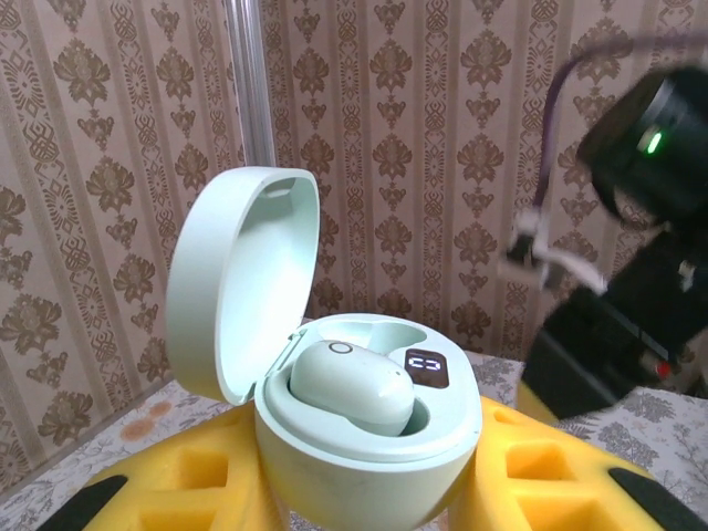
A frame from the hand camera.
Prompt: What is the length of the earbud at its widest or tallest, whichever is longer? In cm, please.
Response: 2.0

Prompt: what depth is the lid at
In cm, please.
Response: 8.9

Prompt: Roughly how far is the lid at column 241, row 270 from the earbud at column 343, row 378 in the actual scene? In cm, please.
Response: 3.5

